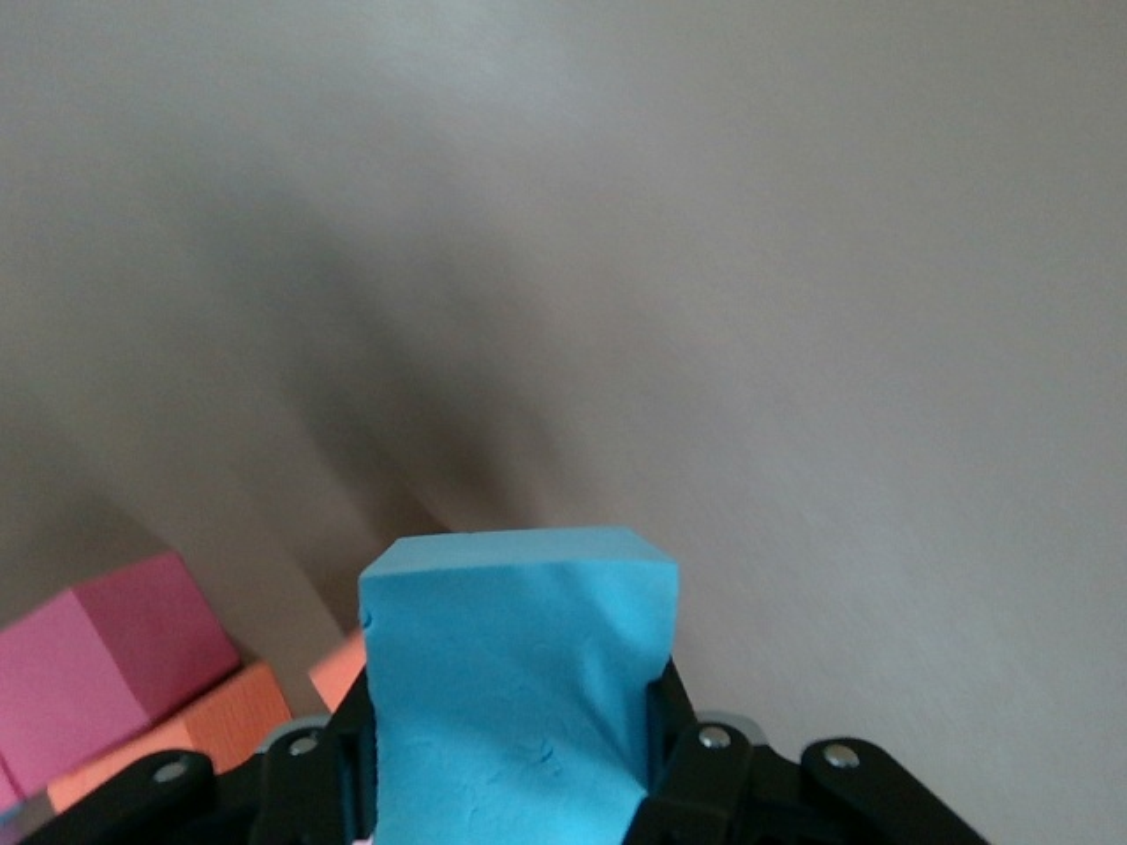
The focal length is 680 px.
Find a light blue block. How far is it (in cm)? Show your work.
Location: (518, 643)
Opposite edges: (370, 686), (643, 686)
Size in pixels = 643 − 370 = 273 px
True size ≈ 5.3 cm
Depth = focal length × true size ÷ size in pixels = 680 × 5.3 ÷ 273 = 13.2 cm
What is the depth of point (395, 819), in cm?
12.7
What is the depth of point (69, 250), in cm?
31.2
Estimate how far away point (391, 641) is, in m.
0.128
